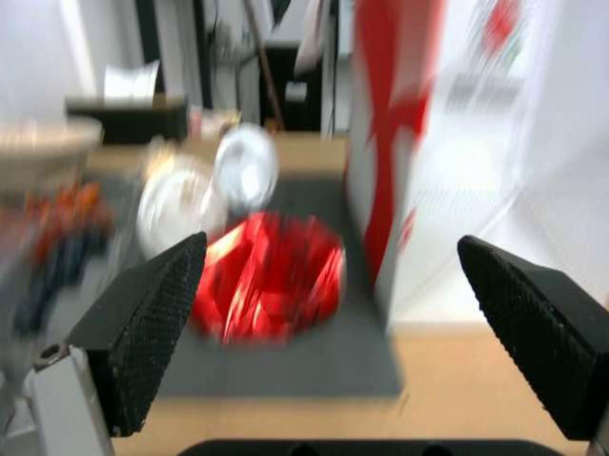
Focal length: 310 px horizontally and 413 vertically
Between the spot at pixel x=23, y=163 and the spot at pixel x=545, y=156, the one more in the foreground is the spot at pixel x=545, y=156.
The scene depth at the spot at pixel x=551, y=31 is 21cm.
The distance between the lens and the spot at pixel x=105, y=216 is 40cm.
